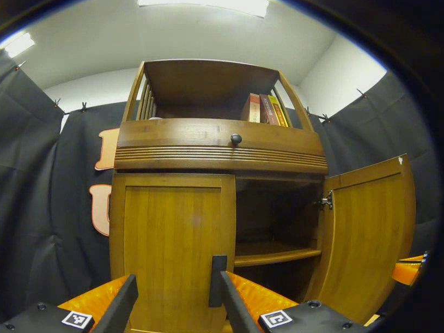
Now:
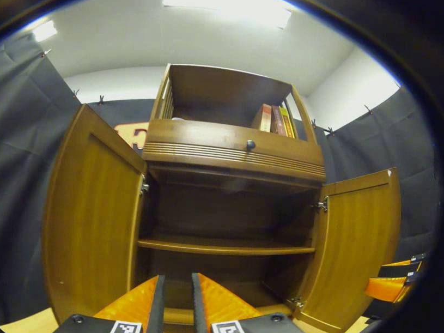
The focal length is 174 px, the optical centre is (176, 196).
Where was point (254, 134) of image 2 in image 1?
[241, 127]
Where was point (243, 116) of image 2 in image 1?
[230, 108]
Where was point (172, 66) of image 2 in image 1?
[146, 63]
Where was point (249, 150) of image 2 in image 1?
[235, 145]
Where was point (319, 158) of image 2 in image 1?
[318, 148]
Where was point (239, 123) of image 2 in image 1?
[226, 117]
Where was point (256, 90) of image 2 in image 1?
[240, 80]
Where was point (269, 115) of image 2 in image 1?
[258, 104]
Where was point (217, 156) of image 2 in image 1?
[200, 156]
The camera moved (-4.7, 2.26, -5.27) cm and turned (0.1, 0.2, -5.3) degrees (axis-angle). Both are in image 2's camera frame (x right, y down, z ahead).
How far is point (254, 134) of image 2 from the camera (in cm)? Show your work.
Match in image 1: (241, 127)
Lens distortion: too large to triangulate
Depth by eye ≈ 44.5 cm
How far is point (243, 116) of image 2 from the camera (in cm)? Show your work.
Match in image 1: (230, 108)
Lens distortion: too large to triangulate
Depth by eye ≈ 85.3 cm
